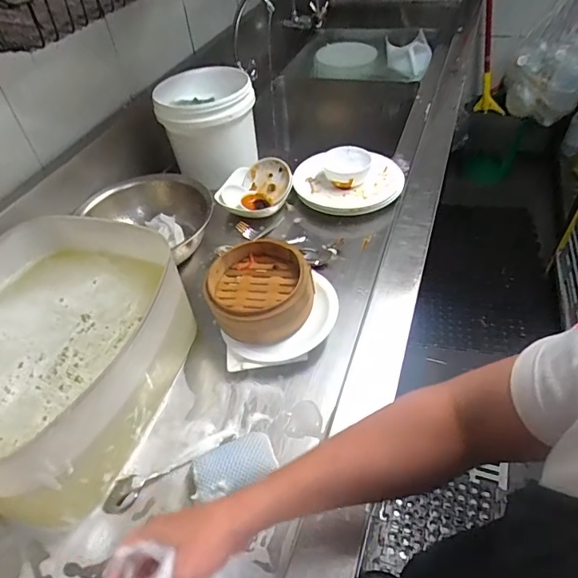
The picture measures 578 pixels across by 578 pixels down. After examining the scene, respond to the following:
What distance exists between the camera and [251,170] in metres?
0.978

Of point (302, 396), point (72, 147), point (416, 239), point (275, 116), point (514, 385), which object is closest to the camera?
point (514, 385)

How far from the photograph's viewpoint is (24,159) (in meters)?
0.810

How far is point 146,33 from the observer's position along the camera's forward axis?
3.569 ft

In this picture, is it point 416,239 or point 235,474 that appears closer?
point 235,474

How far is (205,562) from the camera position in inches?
15.42

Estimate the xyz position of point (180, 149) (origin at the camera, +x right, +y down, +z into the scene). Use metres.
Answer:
(-0.247, -0.316, 1.011)

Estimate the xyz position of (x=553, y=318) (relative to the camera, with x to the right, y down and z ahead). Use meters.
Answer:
(1.088, 0.120, 1.833)

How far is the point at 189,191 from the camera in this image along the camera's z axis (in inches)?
35.48

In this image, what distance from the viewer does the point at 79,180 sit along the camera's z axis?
967 millimetres

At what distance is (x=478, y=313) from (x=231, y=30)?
139.1 cm

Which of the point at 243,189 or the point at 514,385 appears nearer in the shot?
the point at 514,385

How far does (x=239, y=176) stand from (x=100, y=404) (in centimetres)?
62.4

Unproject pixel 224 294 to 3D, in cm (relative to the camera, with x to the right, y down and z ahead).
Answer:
(-10.2, 1.0, 71.0)

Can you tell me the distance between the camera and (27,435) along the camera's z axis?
0.514m

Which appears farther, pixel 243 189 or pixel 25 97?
pixel 243 189

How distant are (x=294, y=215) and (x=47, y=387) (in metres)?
0.577

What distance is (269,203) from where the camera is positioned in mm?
944

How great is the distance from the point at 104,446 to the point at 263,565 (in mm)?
228

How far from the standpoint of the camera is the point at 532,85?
2423 millimetres

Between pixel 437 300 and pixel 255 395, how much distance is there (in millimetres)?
1394

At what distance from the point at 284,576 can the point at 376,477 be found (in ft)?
0.599

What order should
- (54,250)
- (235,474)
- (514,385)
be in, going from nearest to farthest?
(514,385) → (235,474) → (54,250)
